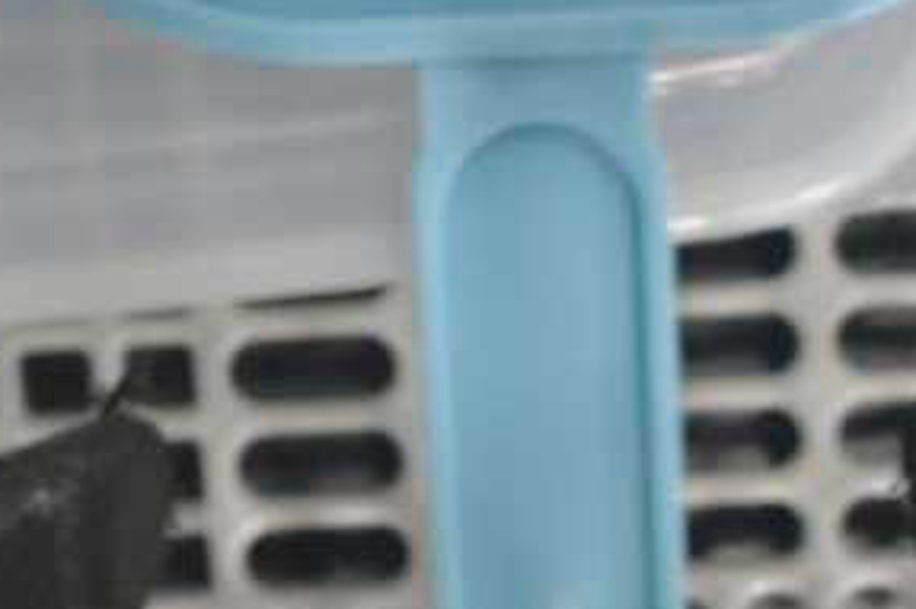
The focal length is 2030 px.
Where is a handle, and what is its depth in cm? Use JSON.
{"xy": [556, 505], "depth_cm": 20.6}
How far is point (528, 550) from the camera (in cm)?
20.7
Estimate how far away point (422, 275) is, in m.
0.201
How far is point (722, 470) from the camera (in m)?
0.297
